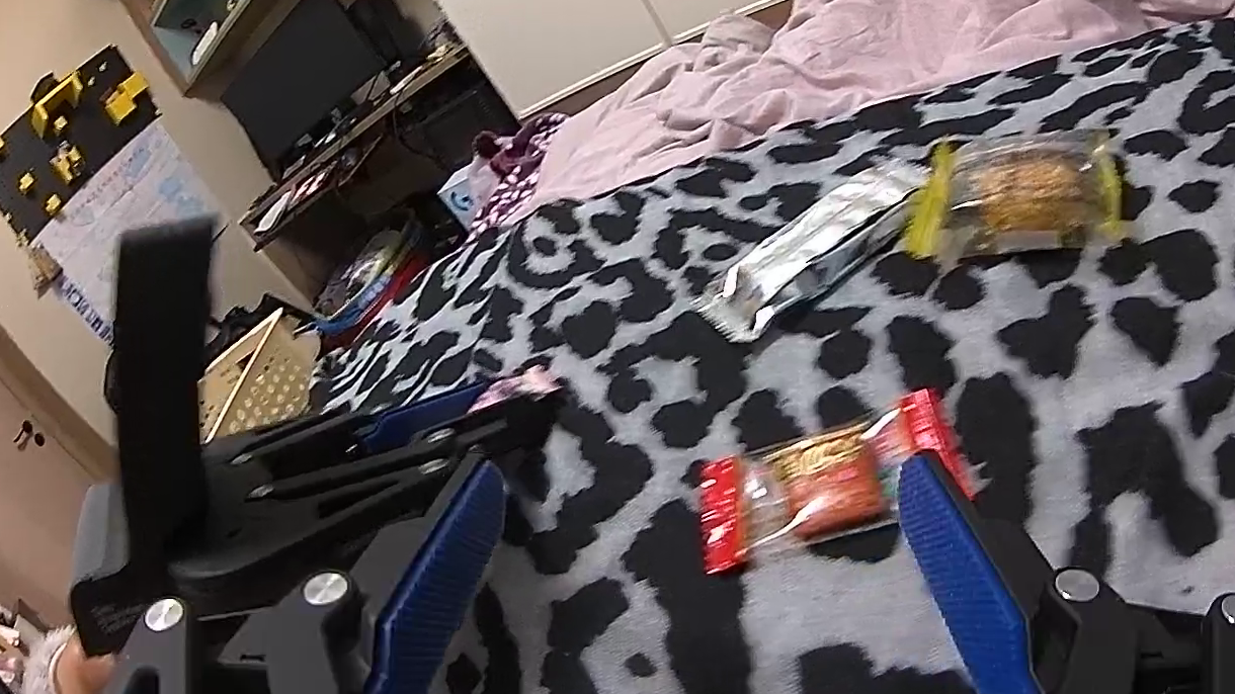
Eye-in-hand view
Input: Someone directly in front of the camera, looking back at it, wants to face the red-wrapped snack. Should they turn left or right?
Output: left
Input: If you guide a person sharing the camera's view toward the red-wrapped snack by clock directions, with 12 straight ahead, is it closer to 3 o'clock or 9 o'clock?
Output: 3 o'clock
Input: If a horizontal line sweeps up the photo from its bottom edge, which would it touch first, the silver packet at x=857, y=218 or the red-wrapped snack?
Output: the red-wrapped snack
Input: A caption banner slides in from one edge of the photo. From which edge, bottom or top, must it come to cover the silver packet at x=857, y=218 before the red-wrapped snack?
Output: top
